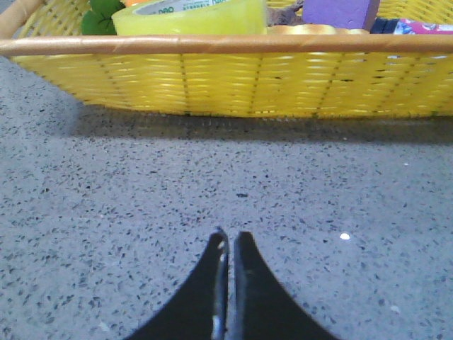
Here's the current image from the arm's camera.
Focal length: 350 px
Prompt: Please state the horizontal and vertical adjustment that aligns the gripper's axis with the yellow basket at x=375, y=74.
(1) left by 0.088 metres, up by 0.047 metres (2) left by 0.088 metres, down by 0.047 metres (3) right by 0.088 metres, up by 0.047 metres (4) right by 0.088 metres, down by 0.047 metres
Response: 3

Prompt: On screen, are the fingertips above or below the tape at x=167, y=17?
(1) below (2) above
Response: 1

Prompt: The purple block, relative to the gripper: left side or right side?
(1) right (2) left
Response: 1

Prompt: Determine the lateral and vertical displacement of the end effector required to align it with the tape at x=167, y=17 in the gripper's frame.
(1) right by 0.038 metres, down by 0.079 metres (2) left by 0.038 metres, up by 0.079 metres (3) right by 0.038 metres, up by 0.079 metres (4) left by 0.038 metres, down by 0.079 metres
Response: 2

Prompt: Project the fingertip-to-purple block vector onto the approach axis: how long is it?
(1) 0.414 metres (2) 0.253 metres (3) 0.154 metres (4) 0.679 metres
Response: 2

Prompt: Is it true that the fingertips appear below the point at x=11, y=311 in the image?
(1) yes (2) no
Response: 2

